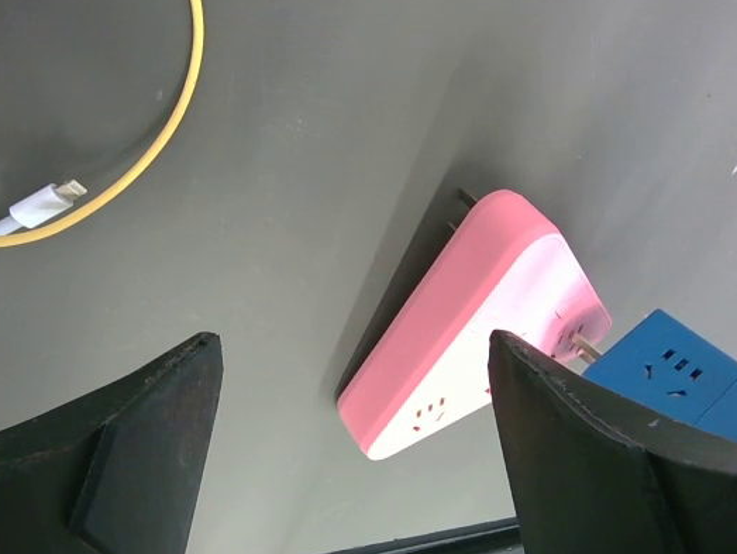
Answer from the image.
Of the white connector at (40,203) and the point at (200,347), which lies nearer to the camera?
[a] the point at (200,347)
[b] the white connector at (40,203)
[a]
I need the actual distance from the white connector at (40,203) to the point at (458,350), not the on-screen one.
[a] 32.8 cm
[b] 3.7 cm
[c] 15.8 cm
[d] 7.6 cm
[c]
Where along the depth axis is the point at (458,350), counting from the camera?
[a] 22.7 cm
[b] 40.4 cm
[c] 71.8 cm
[a]
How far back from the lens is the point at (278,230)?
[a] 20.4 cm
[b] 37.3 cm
[a]
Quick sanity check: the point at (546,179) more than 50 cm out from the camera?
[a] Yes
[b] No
[b]
